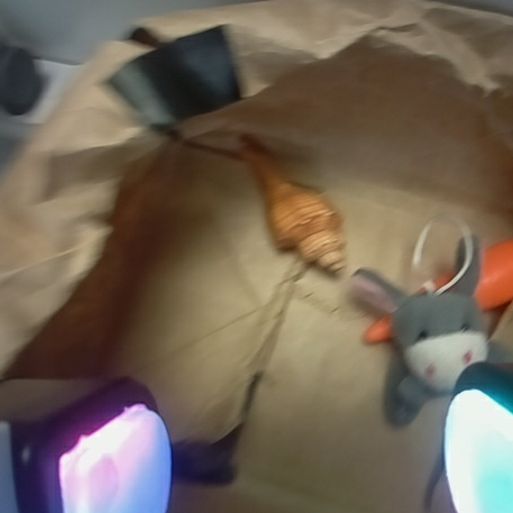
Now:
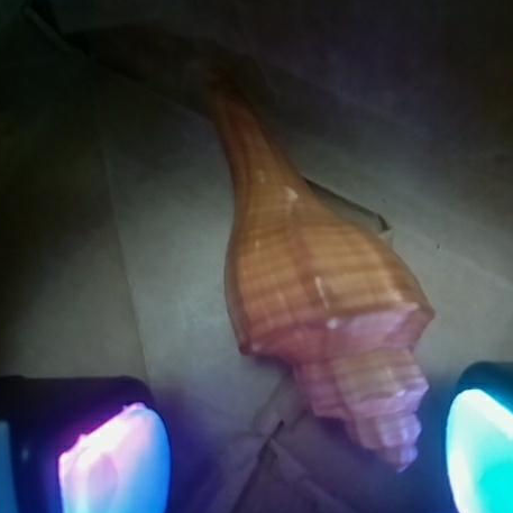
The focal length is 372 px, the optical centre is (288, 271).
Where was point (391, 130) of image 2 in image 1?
[319, 152]
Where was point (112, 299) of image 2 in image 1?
[219, 243]
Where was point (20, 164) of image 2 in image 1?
[164, 195]
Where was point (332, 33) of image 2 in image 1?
[288, 121]
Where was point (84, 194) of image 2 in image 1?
[197, 203]
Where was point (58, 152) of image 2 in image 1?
[180, 187]
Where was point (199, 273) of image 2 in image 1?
[253, 226]
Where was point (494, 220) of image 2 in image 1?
[370, 180]
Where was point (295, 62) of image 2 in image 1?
[275, 133]
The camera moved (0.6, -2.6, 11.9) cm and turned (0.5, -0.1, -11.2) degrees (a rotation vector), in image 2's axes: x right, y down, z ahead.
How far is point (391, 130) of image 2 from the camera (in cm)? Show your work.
In image 1: (319, 152)
Lens distortion: small
Without the rotation = (319, 152) rotated by (-0.5, 0.1, 11.2) degrees = (342, 164)
Parallax in x = 342 − 391 = -49 px
Pixels from centre = 342 − 288 = 54 px
Depth = (focal length × move right − pixels from centre × move ahead) ÷ parallax = (372 × 0.6 − 54 × 11.9) ÷ (-49) = (223.2 − 642.6) ÷ (-49) = -419.4 ÷ (-49) = 8.6 cm
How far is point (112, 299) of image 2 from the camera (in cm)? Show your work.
In image 1: (219, 243)
Lens distortion: small
Without the rotation = (219, 243) rotated by (-0.5, 0.1, 11.2) degrees = (226, 233)
Parallax in x = 226 − 112 = 114 px
Pixels from centre = 226 − 288 = -62 px
Depth = (focal length × move right − pixels from centre × move ahead) ÷ parallax = (372 × 0.6 − (-62) × 11.9) ÷ 114 = (223.2 − (-737.8)) ÷ 114 = 961 ÷ 114 = 8.4 cm
